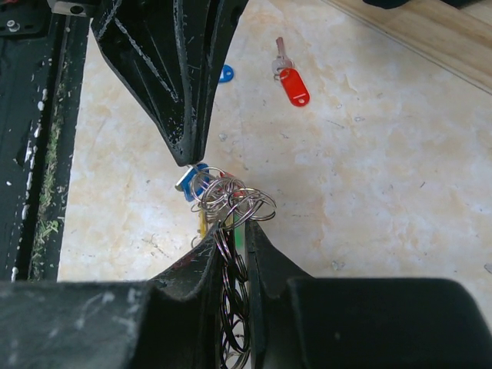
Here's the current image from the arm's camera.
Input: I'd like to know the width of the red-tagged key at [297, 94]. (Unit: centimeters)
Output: 2.0 centimeters
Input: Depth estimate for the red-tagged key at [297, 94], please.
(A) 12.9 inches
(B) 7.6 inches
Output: (A)
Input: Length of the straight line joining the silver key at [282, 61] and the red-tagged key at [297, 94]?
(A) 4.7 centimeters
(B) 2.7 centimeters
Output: (A)
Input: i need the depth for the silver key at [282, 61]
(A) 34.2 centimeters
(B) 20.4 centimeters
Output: (A)
